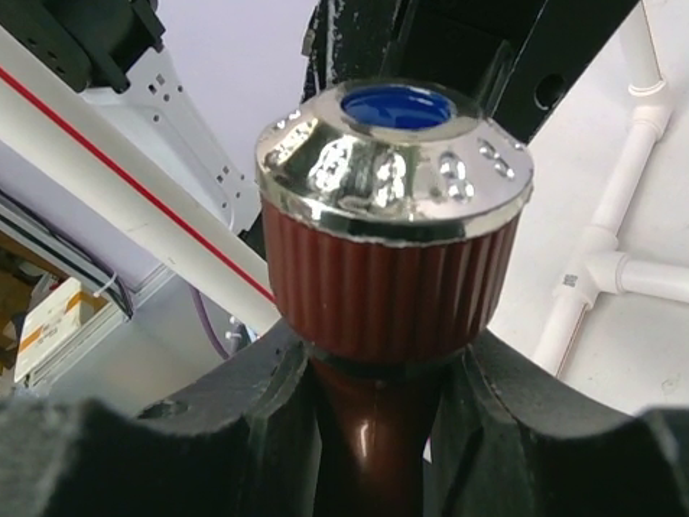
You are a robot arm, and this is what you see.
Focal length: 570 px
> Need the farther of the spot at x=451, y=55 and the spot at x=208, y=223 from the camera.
My answer is the spot at x=208, y=223.
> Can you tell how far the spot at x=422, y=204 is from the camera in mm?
Roughly 75 millimeters from the viewpoint.
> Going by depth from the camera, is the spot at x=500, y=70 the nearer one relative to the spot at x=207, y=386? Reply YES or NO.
NO
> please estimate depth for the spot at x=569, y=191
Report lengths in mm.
528 millimeters.
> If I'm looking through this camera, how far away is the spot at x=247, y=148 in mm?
Depth: 906 millimeters.
